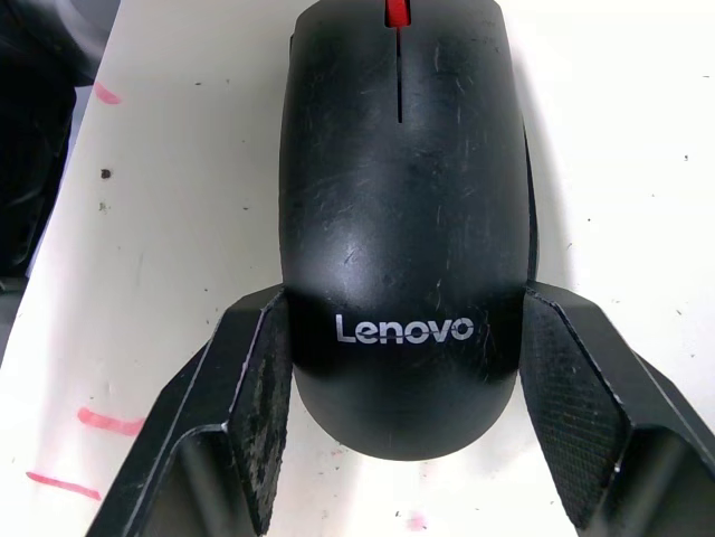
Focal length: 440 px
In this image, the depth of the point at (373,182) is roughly 8.7 centimeters.
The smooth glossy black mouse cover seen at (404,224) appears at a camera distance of 8.4 centimeters.
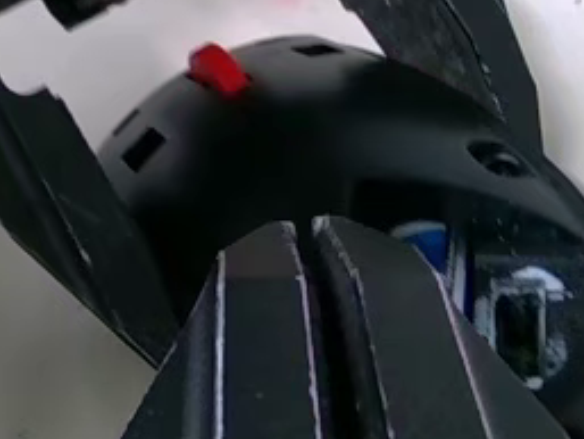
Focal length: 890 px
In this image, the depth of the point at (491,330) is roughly 12.1 centimeters.
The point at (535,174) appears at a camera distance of 13.3 centimeters.
